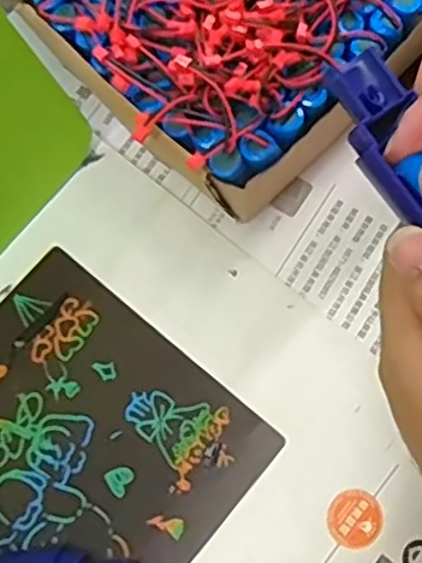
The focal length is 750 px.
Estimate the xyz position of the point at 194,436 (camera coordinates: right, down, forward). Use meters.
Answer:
(-0.006, 0.068, 0.342)

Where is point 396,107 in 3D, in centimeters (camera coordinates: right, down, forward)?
(6.3, -6.0, 24.8)

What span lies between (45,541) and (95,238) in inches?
5.34

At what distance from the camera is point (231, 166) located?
0.32 metres

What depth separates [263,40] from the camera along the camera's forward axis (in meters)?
0.31

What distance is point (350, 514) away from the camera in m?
0.32

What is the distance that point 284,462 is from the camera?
332 mm

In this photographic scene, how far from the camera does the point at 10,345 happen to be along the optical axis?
36.6cm

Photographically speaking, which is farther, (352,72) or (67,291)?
(67,291)

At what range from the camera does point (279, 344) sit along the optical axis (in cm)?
34.6

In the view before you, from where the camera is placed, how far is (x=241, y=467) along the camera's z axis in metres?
0.34

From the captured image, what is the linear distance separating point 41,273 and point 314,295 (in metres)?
0.13

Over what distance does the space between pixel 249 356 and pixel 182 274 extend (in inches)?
2.01

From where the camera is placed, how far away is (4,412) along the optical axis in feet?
1.18

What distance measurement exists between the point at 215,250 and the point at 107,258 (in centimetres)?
5.2

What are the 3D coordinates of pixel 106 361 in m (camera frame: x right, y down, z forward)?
(-0.046, 0.036, 0.359)

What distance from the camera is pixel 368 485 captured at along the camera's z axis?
12.71 inches

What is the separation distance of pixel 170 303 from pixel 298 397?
0.07 meters

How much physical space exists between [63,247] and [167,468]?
11.6cm

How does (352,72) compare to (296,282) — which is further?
(296,282)
